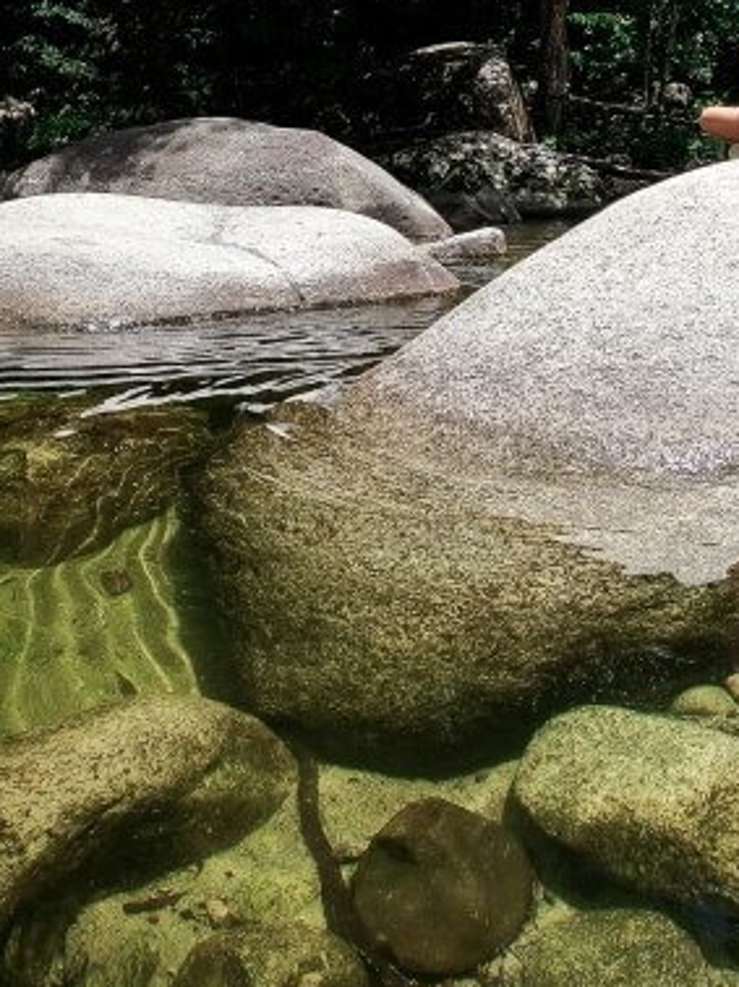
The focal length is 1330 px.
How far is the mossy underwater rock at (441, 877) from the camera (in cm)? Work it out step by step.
Opposite edges: (439, 797), (439, 980)
Actual span ≈ 27.3 cm
Span in the image = 980 − 797 = 183 px
Distance = focal length × actual span / span in the image = 1330 × 27.3 / 183 = 198.4 cm
